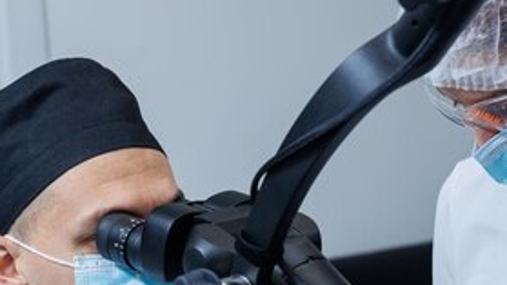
Question: What's the z-distance of the mask ear loop at <39, 253> from the camera?
Answer: ~212cm

Question: How much distance separates the camera from the black surgical cap?
Answer: ~210cm

